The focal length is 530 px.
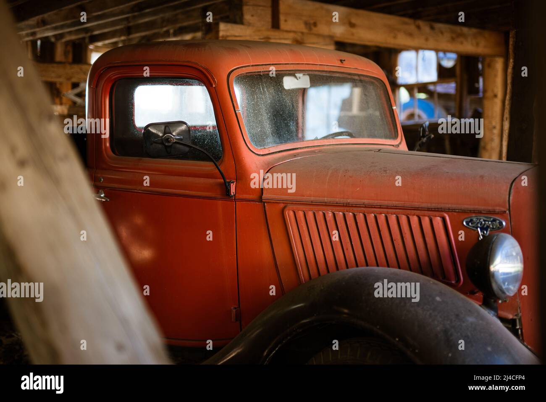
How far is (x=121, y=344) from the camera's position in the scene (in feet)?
4.19

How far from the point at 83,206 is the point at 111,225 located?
5.24 ft

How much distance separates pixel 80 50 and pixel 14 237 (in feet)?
35.1

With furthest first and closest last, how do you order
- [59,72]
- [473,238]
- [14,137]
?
1. [59,72]
2. [473,238]
3. [14,137]

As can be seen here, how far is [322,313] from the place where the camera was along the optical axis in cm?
185

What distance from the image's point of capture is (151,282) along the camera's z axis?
2730 mm

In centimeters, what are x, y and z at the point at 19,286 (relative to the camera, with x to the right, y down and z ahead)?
(-57, 19, 120)

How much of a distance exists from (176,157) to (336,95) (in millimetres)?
964

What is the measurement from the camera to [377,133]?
122 inches

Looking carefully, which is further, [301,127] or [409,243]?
[301,127]

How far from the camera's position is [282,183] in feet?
7.97

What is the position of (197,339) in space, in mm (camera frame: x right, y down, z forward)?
(-375, 686, 2639)

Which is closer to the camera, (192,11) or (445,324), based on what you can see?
(445,324)

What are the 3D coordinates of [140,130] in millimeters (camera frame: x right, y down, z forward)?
(-706, -374, 2834)

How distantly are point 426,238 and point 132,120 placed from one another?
1.63 metres

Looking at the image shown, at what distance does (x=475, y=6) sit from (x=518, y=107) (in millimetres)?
2337

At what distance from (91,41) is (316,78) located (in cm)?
794

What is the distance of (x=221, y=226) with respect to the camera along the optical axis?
2.51 metres

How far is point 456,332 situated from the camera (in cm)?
165

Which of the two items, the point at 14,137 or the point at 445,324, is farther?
the point at 445,324

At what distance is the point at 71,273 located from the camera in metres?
1.23

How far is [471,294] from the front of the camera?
7.00 ft

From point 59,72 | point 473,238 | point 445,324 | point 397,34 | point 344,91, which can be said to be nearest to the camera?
point 445,324
